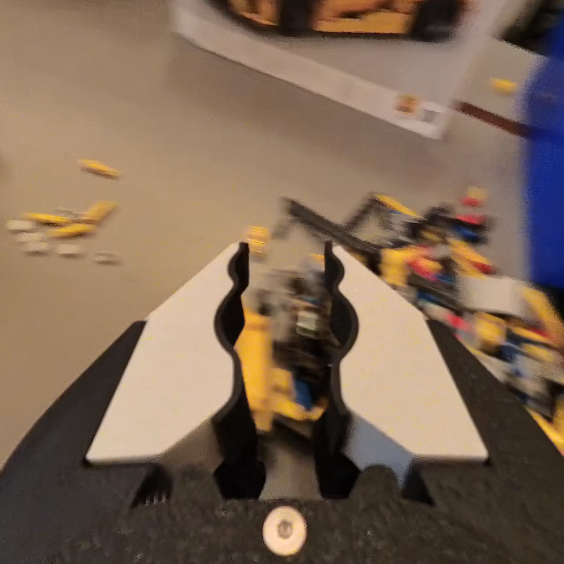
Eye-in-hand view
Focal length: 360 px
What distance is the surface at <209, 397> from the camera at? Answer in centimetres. I'd estimate 7.4 centimetres.
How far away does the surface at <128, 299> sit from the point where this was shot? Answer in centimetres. Maybe 22.3 centimetres.
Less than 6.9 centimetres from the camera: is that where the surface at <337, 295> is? No
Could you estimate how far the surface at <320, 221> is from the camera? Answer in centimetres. Maybe 25.5 centimetres.
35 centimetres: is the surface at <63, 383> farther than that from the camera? No
